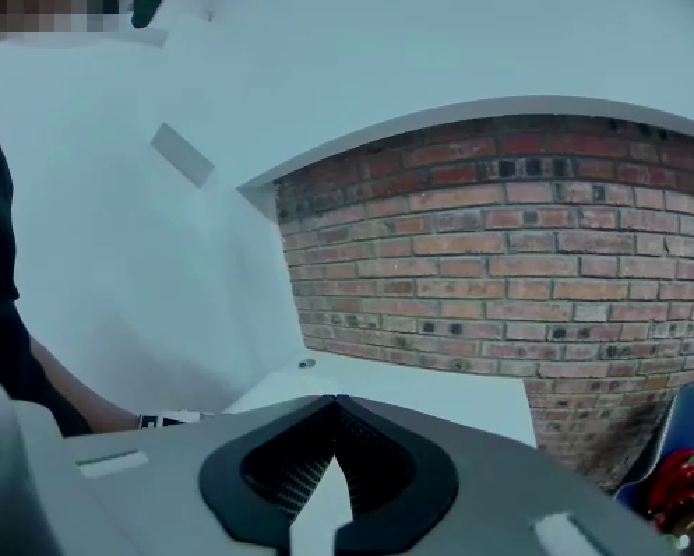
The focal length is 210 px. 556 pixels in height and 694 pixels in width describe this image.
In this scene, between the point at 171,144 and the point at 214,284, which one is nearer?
the point at 171,144

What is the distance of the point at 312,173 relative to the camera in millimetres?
661

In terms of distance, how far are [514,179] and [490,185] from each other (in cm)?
6.0

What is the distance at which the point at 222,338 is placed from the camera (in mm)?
722

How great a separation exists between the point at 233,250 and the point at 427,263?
59.7 cm

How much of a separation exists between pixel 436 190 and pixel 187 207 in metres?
0.789

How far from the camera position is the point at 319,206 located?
677 millimetres

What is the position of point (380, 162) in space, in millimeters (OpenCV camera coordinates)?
(94, -321, 553)

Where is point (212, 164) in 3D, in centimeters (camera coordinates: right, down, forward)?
(-41.5, -36.7, 55.9)

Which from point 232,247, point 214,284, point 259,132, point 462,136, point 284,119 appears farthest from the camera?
point 214,284

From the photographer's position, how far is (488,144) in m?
0.418

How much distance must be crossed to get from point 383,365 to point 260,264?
1.844 feet

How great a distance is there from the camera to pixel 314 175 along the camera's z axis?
65.7cm

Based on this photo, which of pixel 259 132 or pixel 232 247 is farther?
pixel 232 247

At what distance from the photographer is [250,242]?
690 mm

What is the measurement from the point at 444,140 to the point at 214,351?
0.998 meters

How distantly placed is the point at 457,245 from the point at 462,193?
0.130 m

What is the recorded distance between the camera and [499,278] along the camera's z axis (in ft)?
1.568

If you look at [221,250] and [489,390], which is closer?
[489,390]

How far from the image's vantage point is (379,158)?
552mm

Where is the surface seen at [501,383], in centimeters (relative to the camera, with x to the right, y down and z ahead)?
(44.7, 29.1, 48.3)

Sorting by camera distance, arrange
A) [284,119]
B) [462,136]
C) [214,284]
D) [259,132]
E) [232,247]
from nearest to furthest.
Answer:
[462,136]
[284,119]
[259,132]
[232,247]
[214,284]

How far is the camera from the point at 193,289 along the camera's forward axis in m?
0.638
